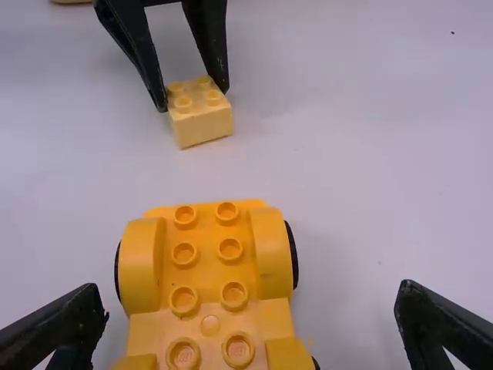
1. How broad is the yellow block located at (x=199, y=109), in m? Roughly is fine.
0.03 m
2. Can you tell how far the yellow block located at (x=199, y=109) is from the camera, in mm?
161 mm
